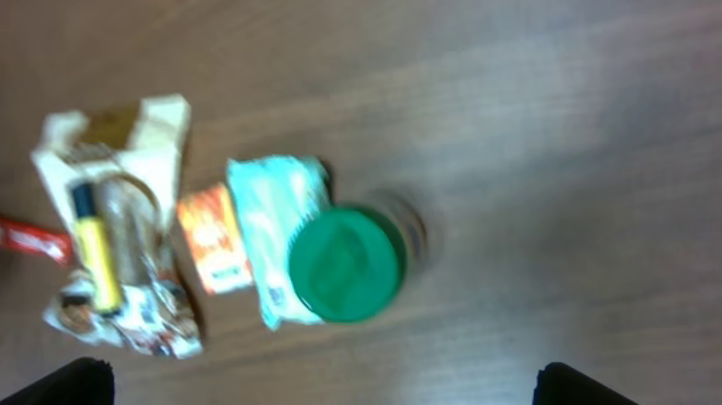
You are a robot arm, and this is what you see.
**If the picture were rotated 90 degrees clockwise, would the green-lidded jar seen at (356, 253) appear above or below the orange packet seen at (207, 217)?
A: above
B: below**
B

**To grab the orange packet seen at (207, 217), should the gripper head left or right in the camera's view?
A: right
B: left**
B

